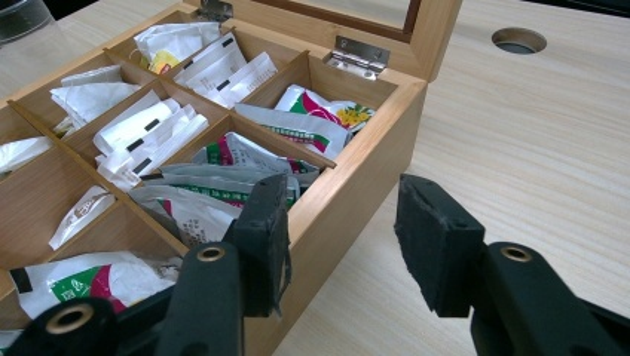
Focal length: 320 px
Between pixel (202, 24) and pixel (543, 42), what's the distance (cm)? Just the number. 32.5
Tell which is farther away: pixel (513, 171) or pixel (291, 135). pixel (513, 171)
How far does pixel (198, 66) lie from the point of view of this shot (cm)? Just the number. 22.3
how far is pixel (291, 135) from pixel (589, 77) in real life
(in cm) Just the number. 28.2
